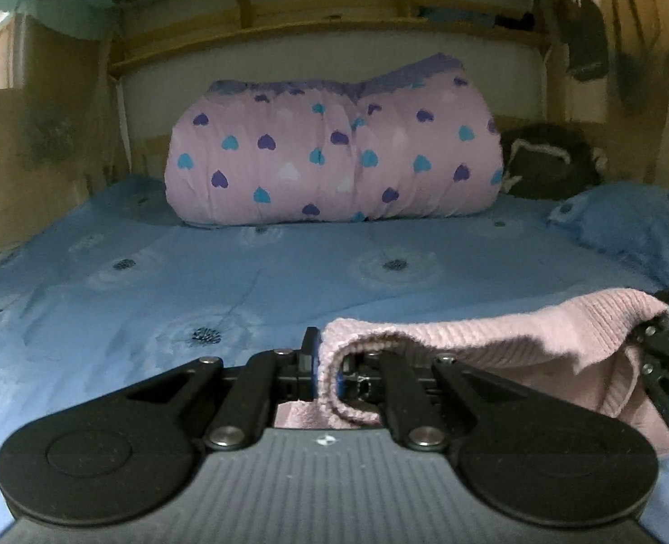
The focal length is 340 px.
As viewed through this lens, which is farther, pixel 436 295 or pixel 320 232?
pixel 320 232

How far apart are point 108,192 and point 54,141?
0.337 metres

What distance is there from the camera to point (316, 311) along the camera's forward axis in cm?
49.5

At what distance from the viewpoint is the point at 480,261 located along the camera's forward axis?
2.007ft

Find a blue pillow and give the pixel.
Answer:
[631,221]

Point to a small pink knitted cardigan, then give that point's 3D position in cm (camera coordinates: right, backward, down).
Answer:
[500, 330], at (7.3, -13.4, 2.6)

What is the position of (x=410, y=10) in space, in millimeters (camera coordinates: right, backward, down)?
(280, -930, -941)

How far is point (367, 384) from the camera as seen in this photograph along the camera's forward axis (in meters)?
0.106

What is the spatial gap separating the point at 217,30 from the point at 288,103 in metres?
0.665

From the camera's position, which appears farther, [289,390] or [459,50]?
[459,50]

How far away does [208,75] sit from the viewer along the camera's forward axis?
3.661 ft

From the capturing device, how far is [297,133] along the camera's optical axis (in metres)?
0.724

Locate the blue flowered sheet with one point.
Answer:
(193, 266)

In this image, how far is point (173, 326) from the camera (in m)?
0.462

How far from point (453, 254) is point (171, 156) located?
68.5 centimetres

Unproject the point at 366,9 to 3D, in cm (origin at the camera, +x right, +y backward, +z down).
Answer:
(12.2, -98.0, -97.8)

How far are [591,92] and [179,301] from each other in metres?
1.491

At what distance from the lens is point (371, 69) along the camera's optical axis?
1.108 m

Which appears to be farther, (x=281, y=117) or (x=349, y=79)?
(x=349, y=79)

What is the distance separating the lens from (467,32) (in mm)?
981
